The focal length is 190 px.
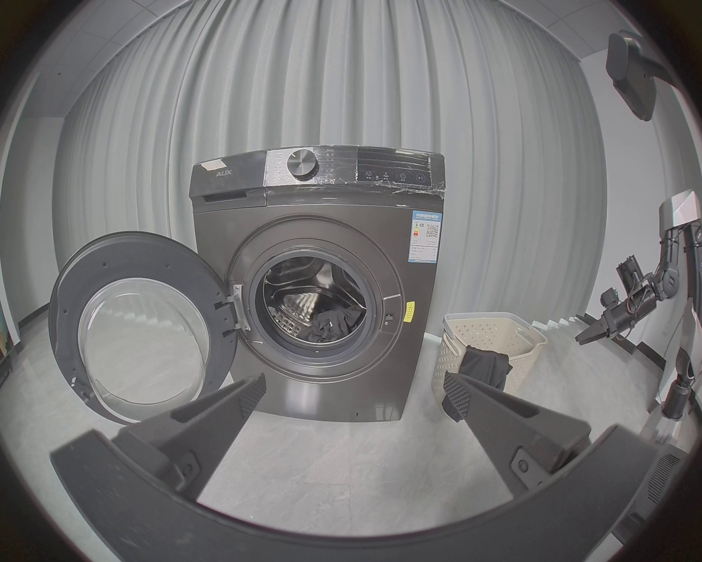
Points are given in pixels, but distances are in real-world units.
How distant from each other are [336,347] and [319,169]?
0.463 meters

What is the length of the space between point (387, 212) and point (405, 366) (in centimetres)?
41.1

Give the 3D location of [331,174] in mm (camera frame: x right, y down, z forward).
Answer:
(-38, -208, 343)

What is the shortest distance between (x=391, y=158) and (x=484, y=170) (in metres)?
0.851

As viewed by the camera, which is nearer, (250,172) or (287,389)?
(250,172)

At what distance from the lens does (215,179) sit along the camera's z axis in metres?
0.342

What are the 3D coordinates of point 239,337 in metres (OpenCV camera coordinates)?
(-0.316, 0.163, 0.478)

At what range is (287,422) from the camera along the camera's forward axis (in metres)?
0.583

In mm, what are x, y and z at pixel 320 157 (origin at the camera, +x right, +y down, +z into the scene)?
(-62, -246, 339)

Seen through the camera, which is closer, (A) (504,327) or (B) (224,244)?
(B) (224,244)

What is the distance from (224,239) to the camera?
15.53 inches

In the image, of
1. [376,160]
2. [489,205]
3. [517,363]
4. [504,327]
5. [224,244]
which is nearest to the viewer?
[376,160]

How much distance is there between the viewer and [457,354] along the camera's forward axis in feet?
1.782

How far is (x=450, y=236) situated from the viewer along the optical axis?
941 millimetres

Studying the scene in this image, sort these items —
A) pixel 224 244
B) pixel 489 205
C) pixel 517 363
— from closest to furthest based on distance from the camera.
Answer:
pixel 224 244, pixel 517 363, pixel 489 205

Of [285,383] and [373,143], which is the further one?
[373,143]

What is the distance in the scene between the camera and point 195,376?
0.296m

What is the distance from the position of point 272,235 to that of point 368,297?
0.261 meters

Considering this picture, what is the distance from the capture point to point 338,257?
0.410m

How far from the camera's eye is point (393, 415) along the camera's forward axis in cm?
57.9

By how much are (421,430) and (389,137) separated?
48.76 inches

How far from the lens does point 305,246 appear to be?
40.5 centimetres

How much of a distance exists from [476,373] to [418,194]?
520mm
